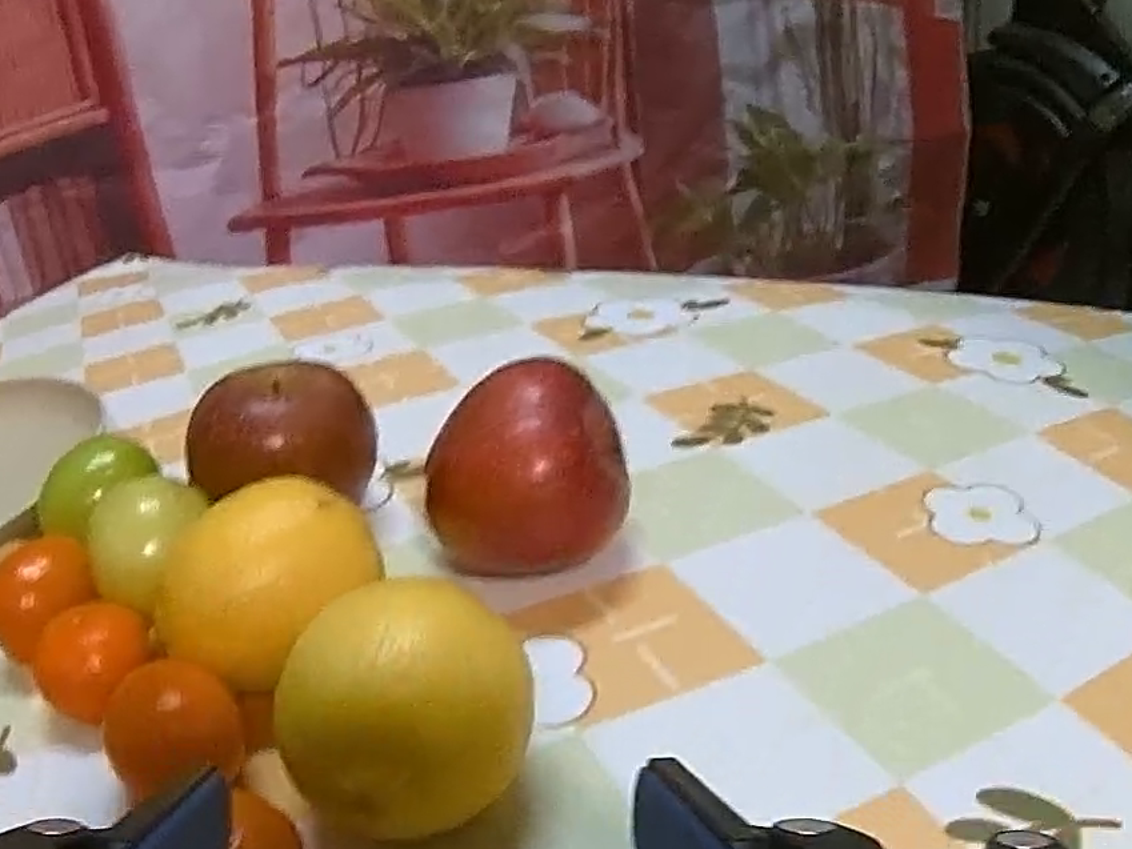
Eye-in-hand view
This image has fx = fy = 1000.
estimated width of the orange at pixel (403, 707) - 5.5cm
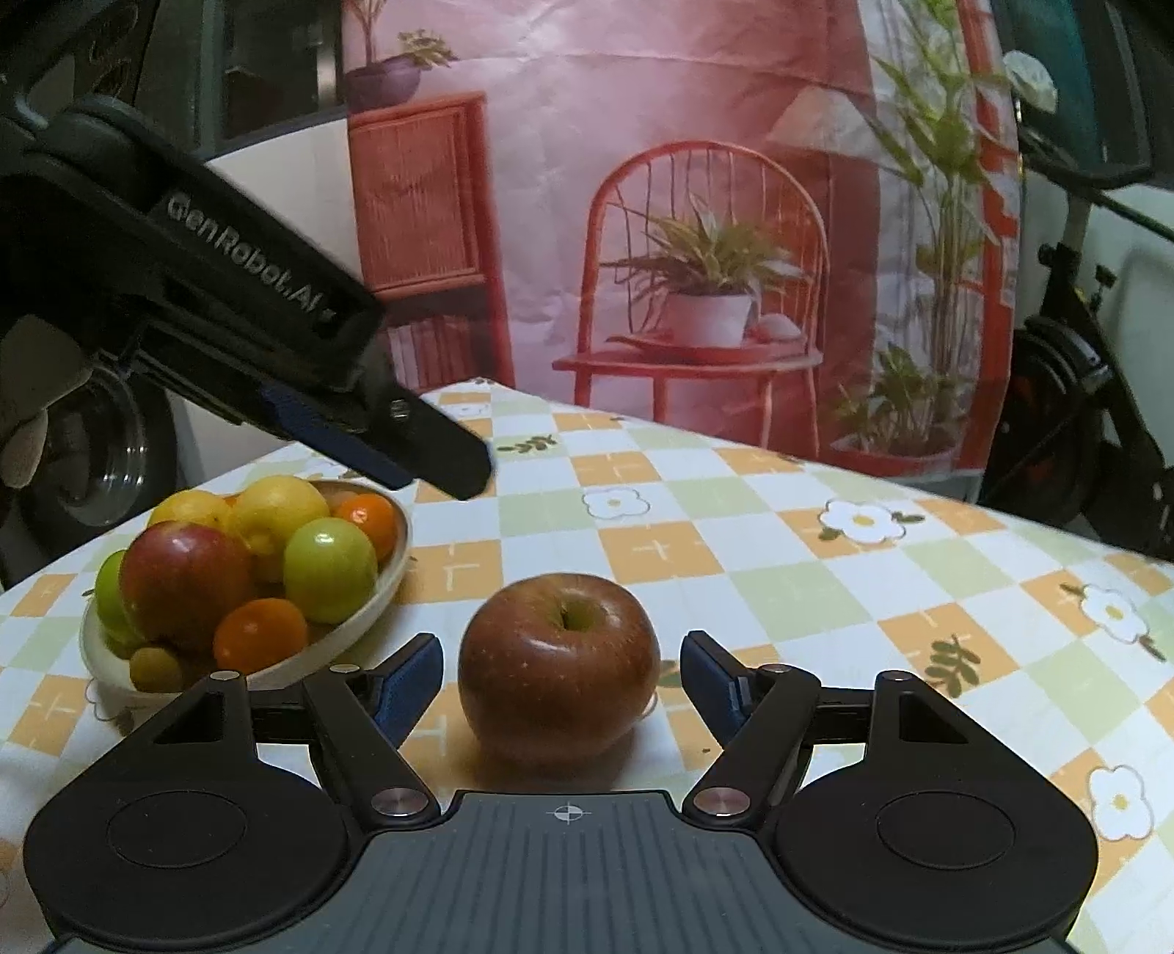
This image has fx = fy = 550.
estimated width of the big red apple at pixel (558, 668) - 5.4cm
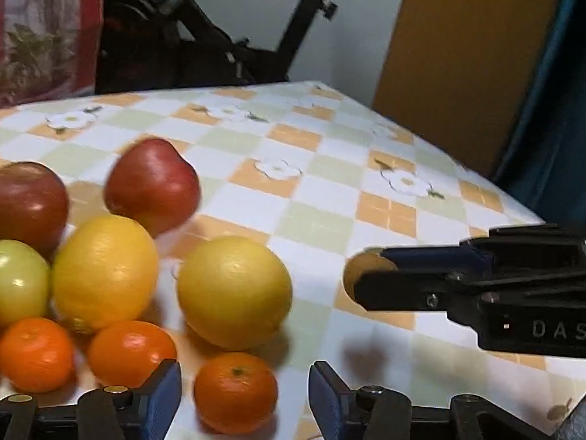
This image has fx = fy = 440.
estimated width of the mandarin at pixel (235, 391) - 3.7cm
